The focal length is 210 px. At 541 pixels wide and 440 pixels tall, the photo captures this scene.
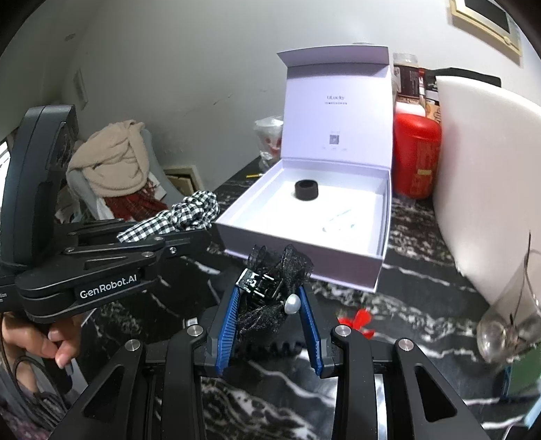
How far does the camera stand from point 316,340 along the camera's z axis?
7.2 cm

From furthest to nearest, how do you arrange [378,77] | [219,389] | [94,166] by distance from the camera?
[94,166], [378,77], [219,389]

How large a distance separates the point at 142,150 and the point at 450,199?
3.452ft

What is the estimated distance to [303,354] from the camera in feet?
0.60

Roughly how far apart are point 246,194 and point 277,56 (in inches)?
18.66

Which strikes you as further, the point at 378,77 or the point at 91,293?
the point at 378,77

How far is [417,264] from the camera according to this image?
0.24m

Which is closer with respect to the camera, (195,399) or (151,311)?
(195,399)

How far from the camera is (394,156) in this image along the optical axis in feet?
1.11

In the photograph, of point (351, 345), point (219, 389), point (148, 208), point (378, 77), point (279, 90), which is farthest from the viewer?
point (148, 208)

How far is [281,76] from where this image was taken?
53.8 centimetres

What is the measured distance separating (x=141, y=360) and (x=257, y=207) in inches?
13.28

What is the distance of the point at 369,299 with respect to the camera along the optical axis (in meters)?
0.22

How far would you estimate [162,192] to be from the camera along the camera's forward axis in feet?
2.95

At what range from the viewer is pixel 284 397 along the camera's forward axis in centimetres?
15.0

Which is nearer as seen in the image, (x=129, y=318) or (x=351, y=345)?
(x=351, y=345)

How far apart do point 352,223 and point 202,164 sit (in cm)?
80.1

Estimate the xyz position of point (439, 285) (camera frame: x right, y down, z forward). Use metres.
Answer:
(0.220, 0.081, 0.205)

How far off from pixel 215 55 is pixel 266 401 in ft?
2.88

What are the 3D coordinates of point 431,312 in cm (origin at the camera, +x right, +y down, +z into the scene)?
(19.1, 10.5, 18.1)

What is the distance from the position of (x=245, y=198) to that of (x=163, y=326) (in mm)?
232

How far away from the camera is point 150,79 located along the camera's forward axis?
0.74 m

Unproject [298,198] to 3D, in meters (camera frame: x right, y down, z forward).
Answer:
(0.053, -0.041, 0.405)
